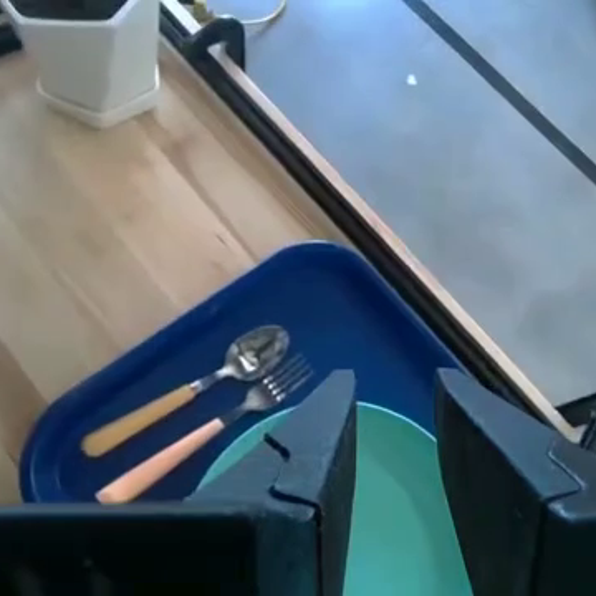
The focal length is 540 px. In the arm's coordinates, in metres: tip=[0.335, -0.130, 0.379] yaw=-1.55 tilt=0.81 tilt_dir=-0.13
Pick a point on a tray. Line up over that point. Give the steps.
Tray: at (315, 290)
Going straight down, the gripper lands at: (289, 510)
Offset right in the image ≈ 0.015 m
Offset up in the image ≈ 0.207 m
Image right, in the arm's axes = (cos(yaw), sin(yaw)) = (cos(-1.55), sin(-1.55)) = (0.021, -1.000)
Image up, in the arm's axes = (-sin(yaw), cos(yaw)) = (1.000, 0.021)
Move = offset right × image right + offset up × image up = 0.015 × (0.021, -1.000) + 0.207 × (1.000, 0.021) = (0.207, -0.011) m
New position = tip + move = (0.335, -0.130) + (0.207, -0.011) = (0.542, -0.141) m
Length of the move = √(0.207² + (-0.011)²) = 0.207 m
Lined up already (within 0.02 m)? 0.207 ≥ 0.02, so no
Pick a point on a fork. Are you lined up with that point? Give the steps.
Fork: at (293, 373)
Going straight down, the gripper lands at: (289, 510)
Offset right in the image ≈ -0.003 m
Offset up in the image ≈ 0.120 m
Image right, in the arm's axes = (cos(yaw), sin(yaw)) = (cos(-1.55), sin(-1.55)) = (0.021, -1.000)
Image up, in the arm's axes = (-sin(yaw), cos(yaw)) = (1.000, 0.021)
Move = offset right × image right + offset up × image up = -0.003 × (0.021, -1.000) + 0.120 × (1.000, 0.021) = (0.120, 0.006) m
New position = tip + move = (0.335, -0.130) + (0.120, 0.006) = (0.455, -0.124) m
Length of the move = √(0.120² + 0.006²) = 0.120 m
Lined up (within 0.02 m)? 0.120 ≥ 0.02, so no
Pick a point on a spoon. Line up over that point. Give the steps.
Spoon: at (257, 350)
Going straight down, the gripper lands at: (289, 510)
Offset right in the image ≈ -0.037 m
Offset up in the image ≈ 0.137 m
Image right, in the arm's axes = (cos(yaw), sin(yaw)) = (cos(-1.55), sin(-1.55)) = (0.021, -1.000)
Image up, in the arm's axes = (-sin(yaw), cos(yaw)) = (1.000, 0.021)
Move = offset right × image right + offset up × image up = -0.037 × (0.021, -1.000) + 0.137 × (1.000, 0.021) = (0.136, 0.040) m
New position = tip + move = (0.335, -0.130) + (0.136, 0.040) = (0.471, -0.090) m
Length of the move = √(0.136² + 0.040²) = 0.142 m
Lined up already (within 0.02 m)? 0.142 ≥ 0.02, so no
